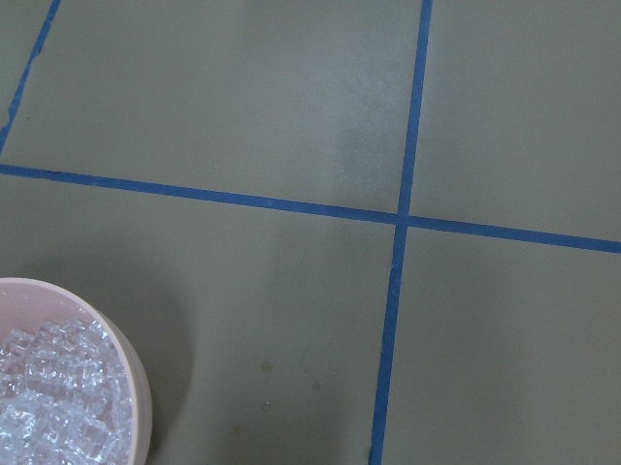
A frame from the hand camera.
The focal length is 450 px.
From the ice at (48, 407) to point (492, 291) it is 0.360 meters.
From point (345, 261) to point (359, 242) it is 0.021 meters.
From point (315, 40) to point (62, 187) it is 0.290 meters.
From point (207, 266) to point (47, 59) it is 0.296 meters.
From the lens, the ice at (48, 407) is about 0.332 meters away.
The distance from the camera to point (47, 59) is 0.476 meters.
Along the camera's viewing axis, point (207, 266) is 0.399 meters out.
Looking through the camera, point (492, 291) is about 0.378 meters away.
